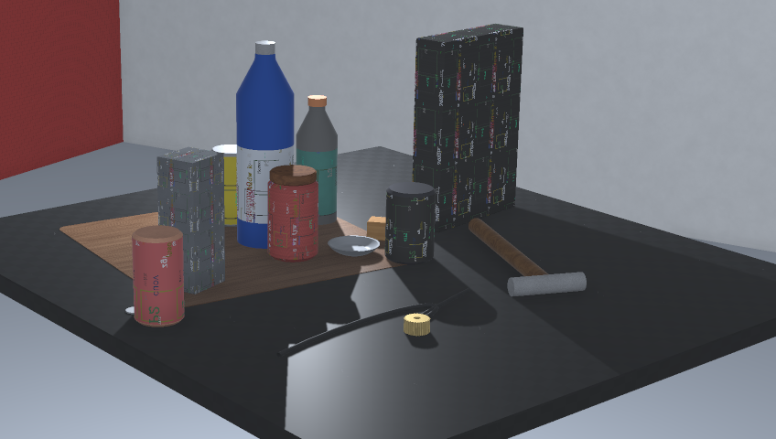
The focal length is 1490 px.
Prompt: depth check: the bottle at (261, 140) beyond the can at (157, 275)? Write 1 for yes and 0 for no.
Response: 1

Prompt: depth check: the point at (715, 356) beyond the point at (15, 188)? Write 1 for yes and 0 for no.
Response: 0

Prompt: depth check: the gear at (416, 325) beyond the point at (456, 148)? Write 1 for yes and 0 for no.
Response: 0

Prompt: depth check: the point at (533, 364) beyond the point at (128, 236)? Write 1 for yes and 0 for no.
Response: 0

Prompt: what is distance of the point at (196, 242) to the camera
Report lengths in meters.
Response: about 2.05 meters

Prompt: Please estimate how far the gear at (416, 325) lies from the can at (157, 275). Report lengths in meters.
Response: about 0.34 meters

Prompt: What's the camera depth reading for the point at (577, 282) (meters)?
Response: about 2.11 meters

